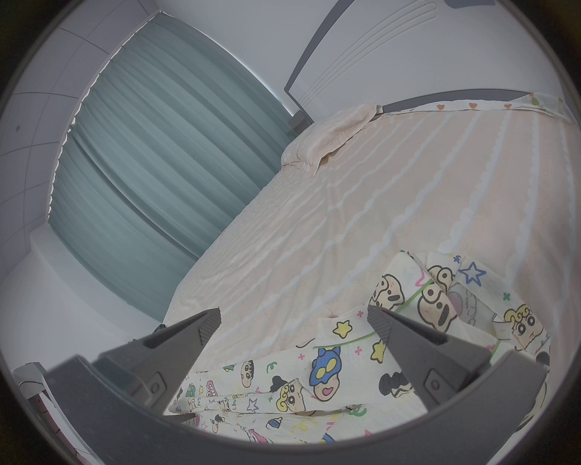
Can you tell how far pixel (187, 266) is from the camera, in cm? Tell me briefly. Maybe 160.7 centimeters.
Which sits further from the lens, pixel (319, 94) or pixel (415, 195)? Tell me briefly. Pixel (319, 94), by depth.
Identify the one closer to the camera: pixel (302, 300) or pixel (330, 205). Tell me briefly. Pretty sure it's pixel (302, 300).
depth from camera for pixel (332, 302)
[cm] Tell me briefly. It's about 20.0 centimeters away.
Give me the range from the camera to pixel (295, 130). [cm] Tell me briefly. It's roughly 129.2 centimeters from the lens.
